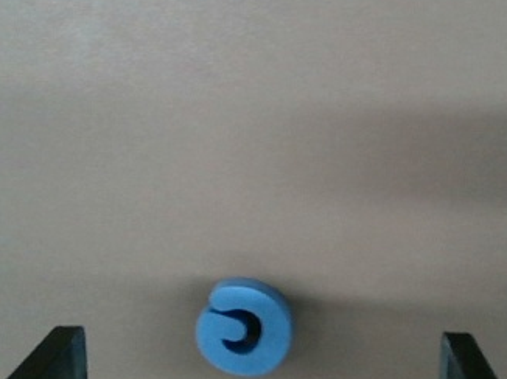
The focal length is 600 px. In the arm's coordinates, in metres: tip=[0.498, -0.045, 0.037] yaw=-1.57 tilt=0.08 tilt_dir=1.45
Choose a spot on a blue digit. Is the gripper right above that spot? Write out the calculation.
Blue digit: at (246, 326)
Going straight down, the gripper lands at: (279, 310)
Offset right in the image ≈ -0.012 m
Offset up in the image ≈ -0.006 m
Image right, in the arm's axes = (cos(yaw), sin(yaw)) = (cos(-1.57), sin(-1.57)) = (0.001, -1.000)
Image up, in the arm's axes = (-sin(yaw), cos(yaw)) = (1.000, 0.001)
Move = offset right · image right + offset up · image up = -0.012 · (0.001, -1.000) + (-0.006) · (1.000, 0.001) = (-0.006, 0.012) m
Target = tip + move = (0.498, -0.045) + (-0.006, 0.012) = (0.492, -0.033) m
Distance to move = √((-0.006)² + 0.012²) = 0.013 m
Lined up (within 0.02 m)? 0.013 < 0.02, so yes
